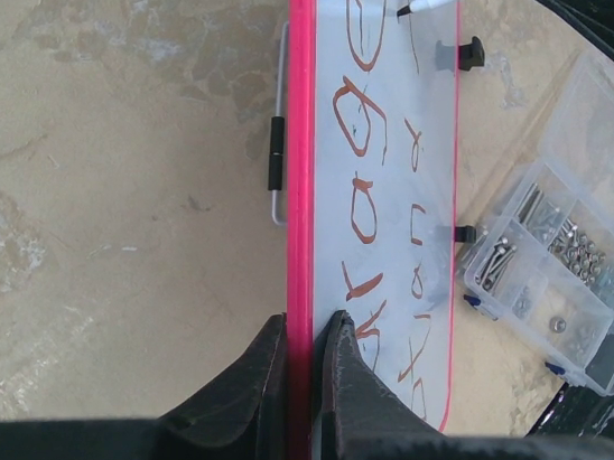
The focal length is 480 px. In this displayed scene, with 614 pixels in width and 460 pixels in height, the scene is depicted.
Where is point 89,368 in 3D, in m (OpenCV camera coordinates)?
(-0.146, 0.094, 0.328)

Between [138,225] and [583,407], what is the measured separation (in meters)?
0.448

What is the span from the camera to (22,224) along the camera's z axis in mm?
316

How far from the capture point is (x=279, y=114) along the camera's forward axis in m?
0.364

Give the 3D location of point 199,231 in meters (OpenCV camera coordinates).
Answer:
(-0.076, 0.001, 0.349)

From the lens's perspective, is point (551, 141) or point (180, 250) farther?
point (551, 141)

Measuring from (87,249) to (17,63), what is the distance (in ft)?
0.405

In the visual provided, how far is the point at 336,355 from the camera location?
10.9 centimetres

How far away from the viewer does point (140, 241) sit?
1.106 ft

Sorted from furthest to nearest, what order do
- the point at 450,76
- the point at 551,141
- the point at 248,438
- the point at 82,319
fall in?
1. the point at 551,141
2. the point at 450,76
3. the point at 82,319
4. the point at 248,438

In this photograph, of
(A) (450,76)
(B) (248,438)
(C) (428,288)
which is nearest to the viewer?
(B) (248,438)

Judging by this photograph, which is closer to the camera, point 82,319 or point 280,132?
point 82,319

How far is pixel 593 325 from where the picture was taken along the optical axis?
0.429m

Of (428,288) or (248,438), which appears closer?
(248,438)

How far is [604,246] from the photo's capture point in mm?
445

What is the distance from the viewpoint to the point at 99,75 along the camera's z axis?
1.078 feet

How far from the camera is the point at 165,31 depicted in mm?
341

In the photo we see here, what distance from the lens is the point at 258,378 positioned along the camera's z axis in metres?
0.094

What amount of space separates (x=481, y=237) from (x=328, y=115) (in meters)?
0.306

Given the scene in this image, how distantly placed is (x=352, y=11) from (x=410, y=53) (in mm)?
87

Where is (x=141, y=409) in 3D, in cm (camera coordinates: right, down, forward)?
(-11.5, 12.5, 33.8)

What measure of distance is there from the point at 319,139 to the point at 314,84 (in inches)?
0.55
